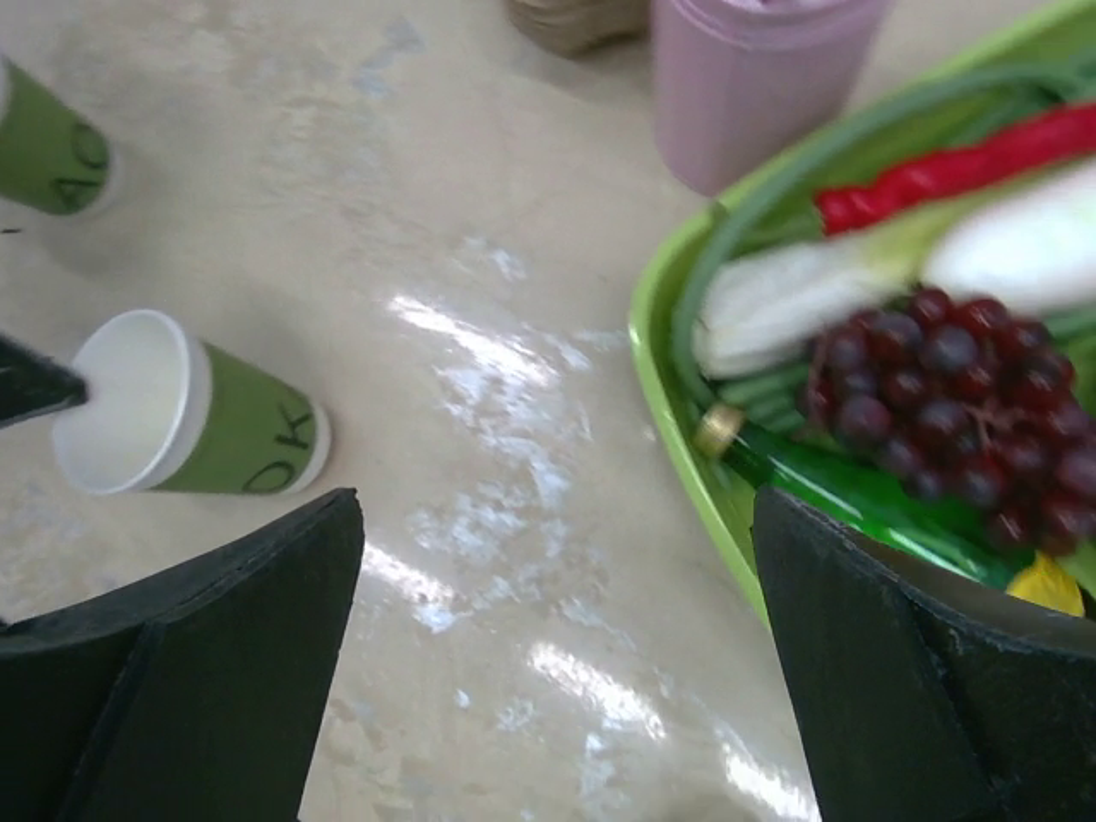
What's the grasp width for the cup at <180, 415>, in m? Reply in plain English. Roughly 0.074 m.
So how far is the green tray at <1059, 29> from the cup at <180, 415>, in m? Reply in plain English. ~0.427 m
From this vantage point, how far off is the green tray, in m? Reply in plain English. It's 0.303 m away.
